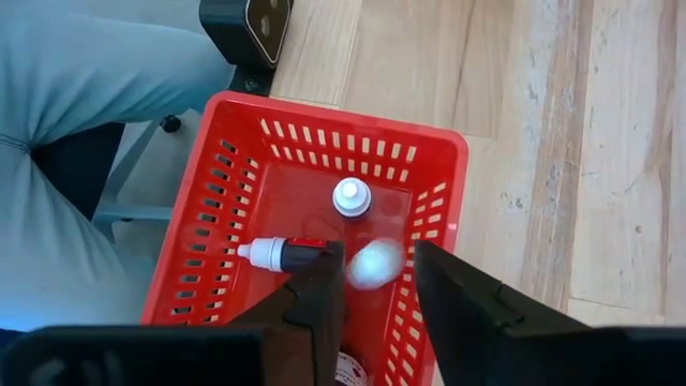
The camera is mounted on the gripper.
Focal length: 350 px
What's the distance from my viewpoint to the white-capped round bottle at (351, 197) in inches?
6.2

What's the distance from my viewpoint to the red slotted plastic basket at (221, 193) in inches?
6.6

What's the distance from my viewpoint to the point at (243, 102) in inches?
5.9

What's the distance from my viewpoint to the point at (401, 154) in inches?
6.4

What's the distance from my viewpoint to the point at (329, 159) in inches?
7.2

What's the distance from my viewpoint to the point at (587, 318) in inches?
7.0

